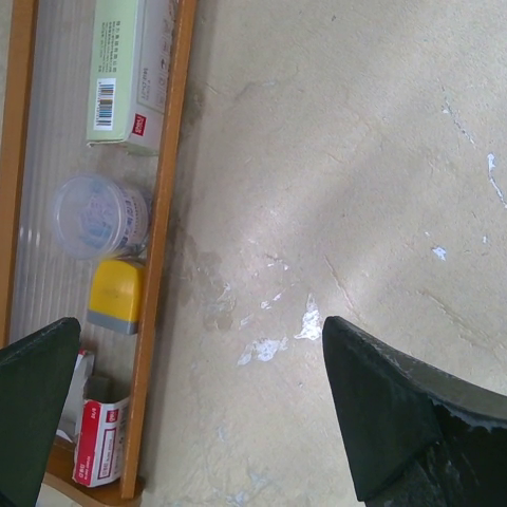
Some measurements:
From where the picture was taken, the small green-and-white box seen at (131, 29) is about 25.1 cm away.
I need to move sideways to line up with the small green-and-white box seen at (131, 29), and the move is 4.7 cm to the left.
